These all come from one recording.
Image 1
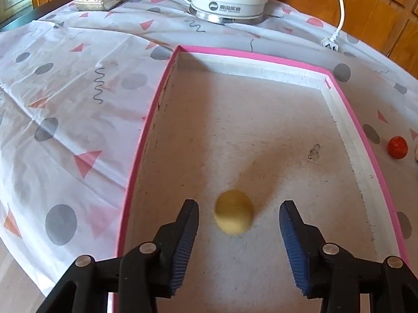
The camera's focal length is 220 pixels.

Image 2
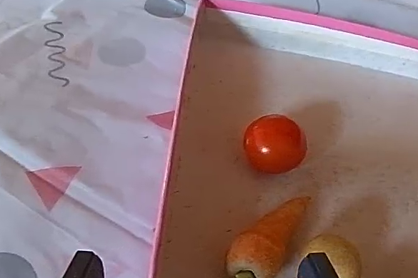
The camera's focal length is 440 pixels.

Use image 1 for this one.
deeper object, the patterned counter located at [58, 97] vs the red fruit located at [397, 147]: the red fruit
